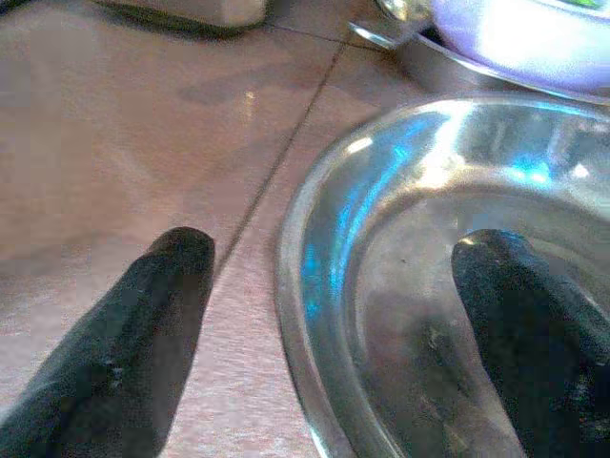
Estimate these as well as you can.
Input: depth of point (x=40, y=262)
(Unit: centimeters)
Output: approximately 12.8cm
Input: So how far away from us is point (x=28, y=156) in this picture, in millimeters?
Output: approximately 157mm
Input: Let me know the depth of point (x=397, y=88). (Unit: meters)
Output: approximately 0.212m
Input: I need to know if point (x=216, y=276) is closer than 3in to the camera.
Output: no
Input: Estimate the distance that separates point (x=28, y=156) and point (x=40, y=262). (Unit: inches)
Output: approximately 2.2in
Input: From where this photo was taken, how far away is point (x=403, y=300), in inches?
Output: approximately 5.0in
